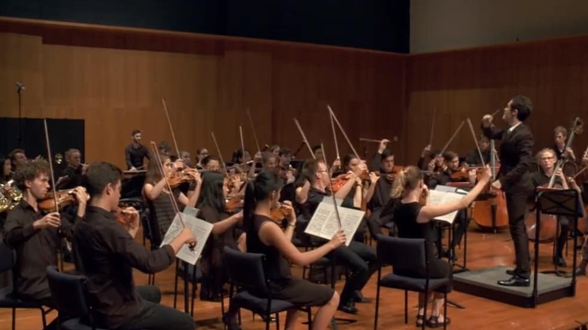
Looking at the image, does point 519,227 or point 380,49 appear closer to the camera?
point 519,227

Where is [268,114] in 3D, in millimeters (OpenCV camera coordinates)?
(-533, -1078, 14743)

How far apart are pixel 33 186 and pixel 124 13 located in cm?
873

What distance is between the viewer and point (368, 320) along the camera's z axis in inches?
219

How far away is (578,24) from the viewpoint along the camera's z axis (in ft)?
44.1

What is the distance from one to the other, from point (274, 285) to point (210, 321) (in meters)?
1.42

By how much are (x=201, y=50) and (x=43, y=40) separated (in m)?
3.01

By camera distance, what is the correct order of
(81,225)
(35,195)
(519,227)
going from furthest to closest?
(519,227) → (35,195) → (81,225)

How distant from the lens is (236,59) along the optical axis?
46.8 feet

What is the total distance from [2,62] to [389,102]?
29.1 ft

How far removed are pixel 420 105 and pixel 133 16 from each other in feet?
23.8

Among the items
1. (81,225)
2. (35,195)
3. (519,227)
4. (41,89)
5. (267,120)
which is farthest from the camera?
(267,120)

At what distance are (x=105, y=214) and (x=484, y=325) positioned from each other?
3170mm

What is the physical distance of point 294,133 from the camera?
15.2 metres

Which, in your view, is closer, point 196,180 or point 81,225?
point 81,225

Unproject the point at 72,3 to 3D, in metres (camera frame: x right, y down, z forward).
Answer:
(-3.92, -2.86, 12.42)

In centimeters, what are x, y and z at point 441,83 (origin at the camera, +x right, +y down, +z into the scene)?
(351, -193, 1616)

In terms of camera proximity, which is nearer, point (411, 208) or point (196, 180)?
point (411, 208)

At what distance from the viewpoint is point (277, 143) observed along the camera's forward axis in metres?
15.0

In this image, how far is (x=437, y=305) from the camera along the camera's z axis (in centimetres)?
534

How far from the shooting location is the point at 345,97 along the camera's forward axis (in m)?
16.1

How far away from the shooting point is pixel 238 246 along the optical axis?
564 cm

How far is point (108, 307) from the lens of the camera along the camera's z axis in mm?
3702
